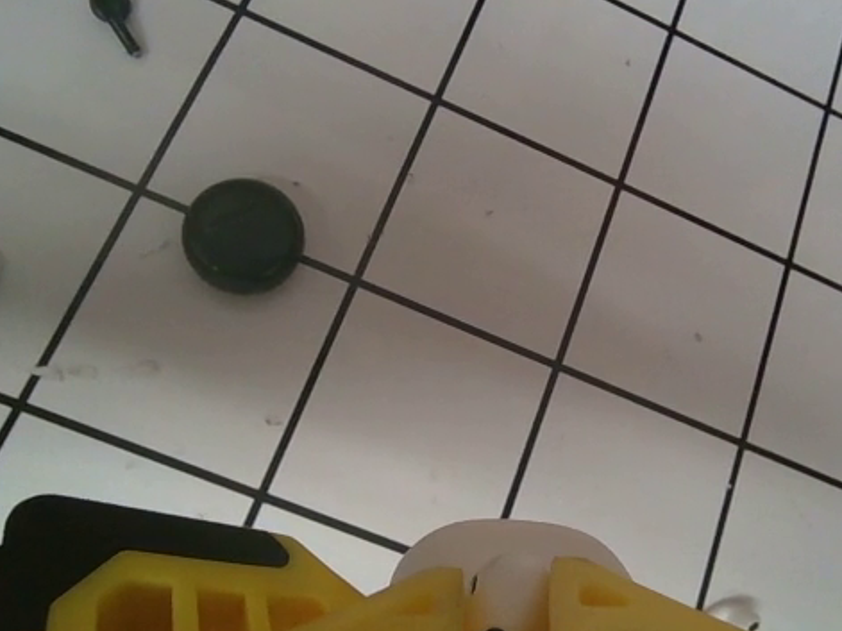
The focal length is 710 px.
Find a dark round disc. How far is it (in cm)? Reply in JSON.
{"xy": [242, 233], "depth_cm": 29.0}
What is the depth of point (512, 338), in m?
0.326
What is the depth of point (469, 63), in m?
0.350
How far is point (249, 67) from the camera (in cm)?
32.4
